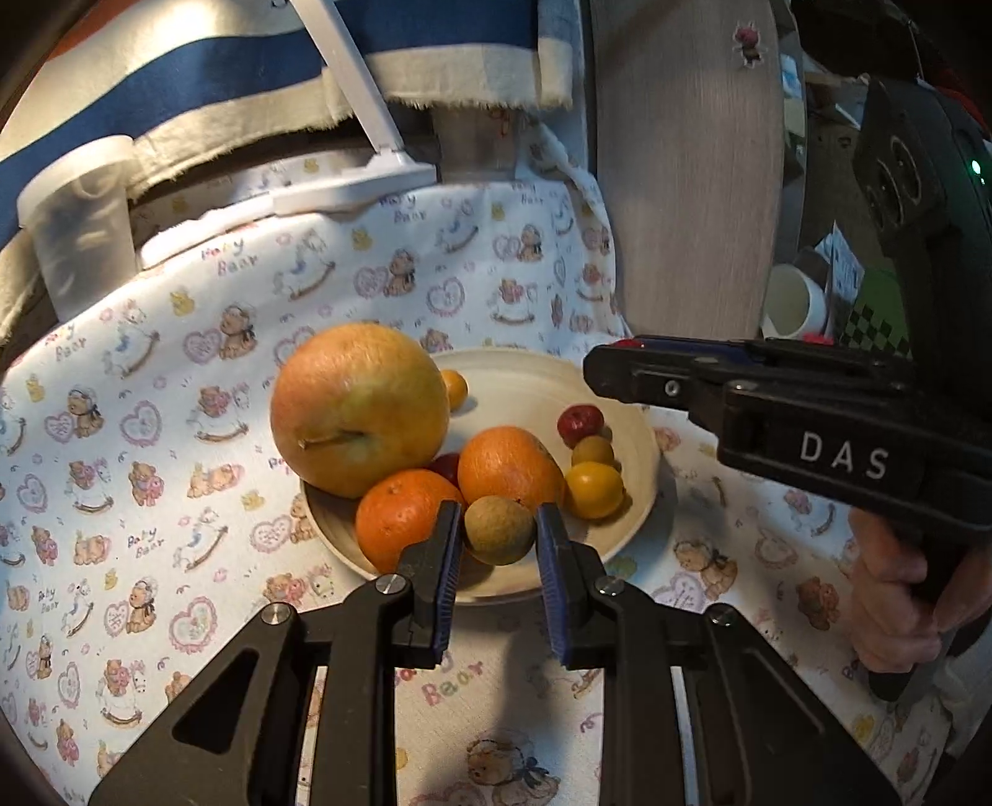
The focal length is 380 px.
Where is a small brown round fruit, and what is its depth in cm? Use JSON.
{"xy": [501, 530], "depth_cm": 10.9}
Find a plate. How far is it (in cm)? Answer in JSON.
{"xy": [514, 387], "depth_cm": 27.1}
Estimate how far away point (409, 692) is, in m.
0.118
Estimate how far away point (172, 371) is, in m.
0.182
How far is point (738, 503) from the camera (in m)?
0.186
